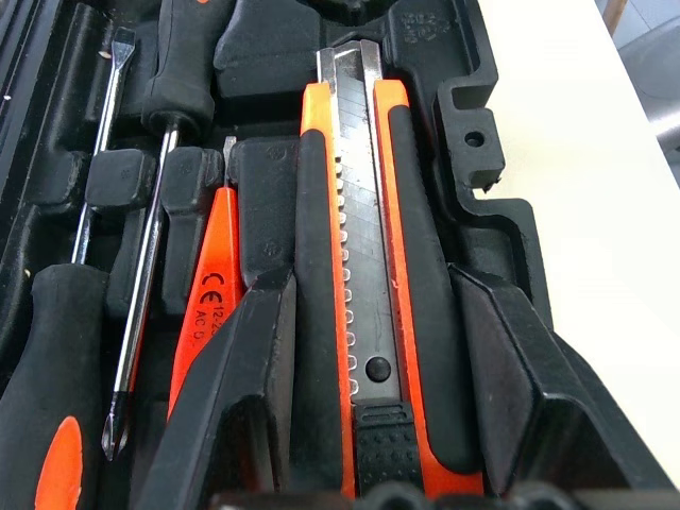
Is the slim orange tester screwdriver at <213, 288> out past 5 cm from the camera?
yes
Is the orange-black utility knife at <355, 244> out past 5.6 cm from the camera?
yes
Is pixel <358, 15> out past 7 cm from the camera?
yes
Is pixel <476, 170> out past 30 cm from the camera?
no
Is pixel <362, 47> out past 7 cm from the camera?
yes
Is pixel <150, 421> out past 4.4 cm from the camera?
yes
